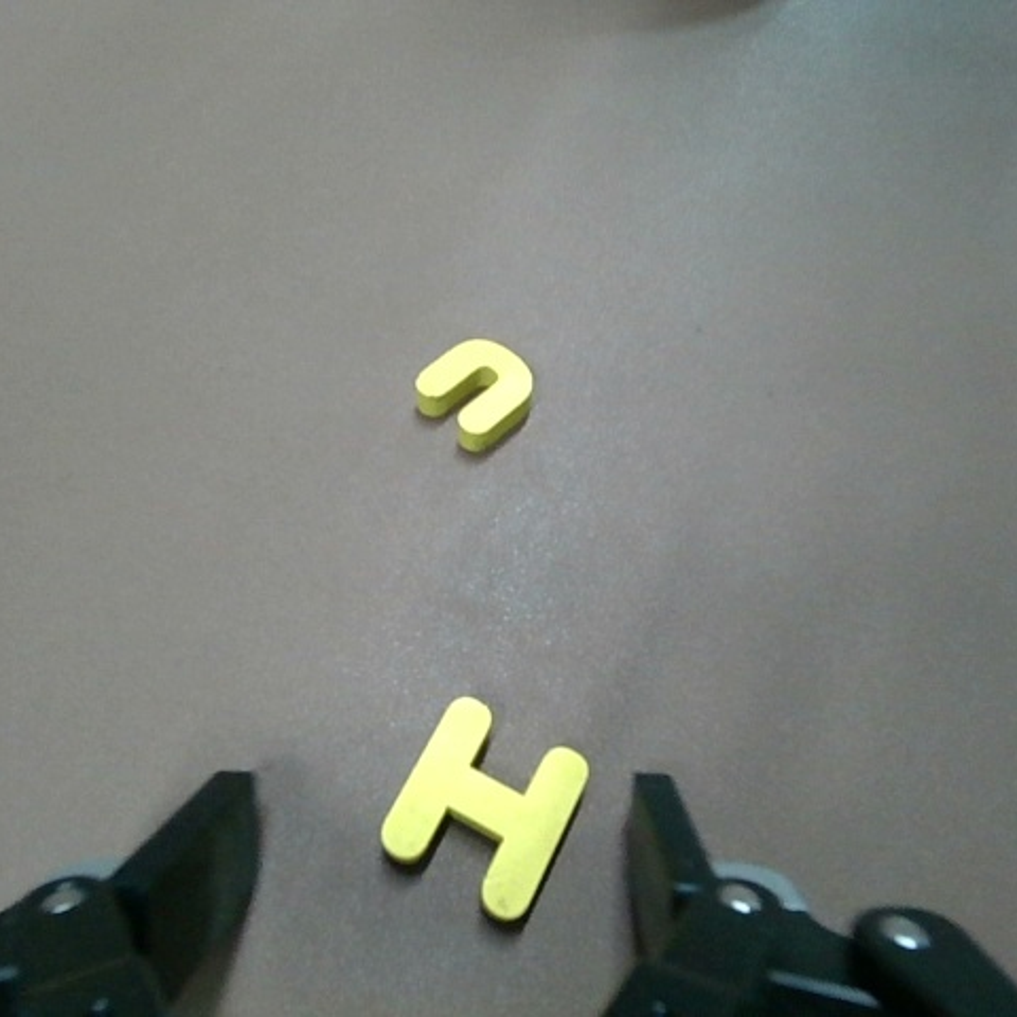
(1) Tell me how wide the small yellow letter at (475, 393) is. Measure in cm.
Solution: Roughly 2.6 cm.
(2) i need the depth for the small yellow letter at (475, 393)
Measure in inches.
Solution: Roughly 8.1 in.
